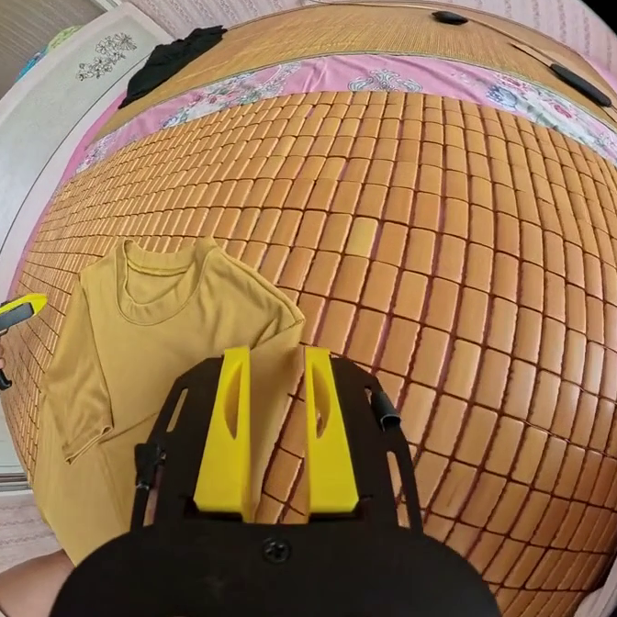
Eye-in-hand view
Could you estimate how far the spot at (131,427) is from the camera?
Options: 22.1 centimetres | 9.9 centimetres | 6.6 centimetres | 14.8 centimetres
22.1 centimetres
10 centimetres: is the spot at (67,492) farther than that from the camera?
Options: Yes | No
Yes
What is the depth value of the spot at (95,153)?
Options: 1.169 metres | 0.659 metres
0.659 metres
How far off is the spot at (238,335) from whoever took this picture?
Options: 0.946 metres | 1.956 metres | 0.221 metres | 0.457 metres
0.221 metres
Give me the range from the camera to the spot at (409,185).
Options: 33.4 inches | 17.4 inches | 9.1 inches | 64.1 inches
9.1 inches
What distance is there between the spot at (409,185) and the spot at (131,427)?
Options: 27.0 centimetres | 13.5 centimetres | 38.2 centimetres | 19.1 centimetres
38.2 centimetres
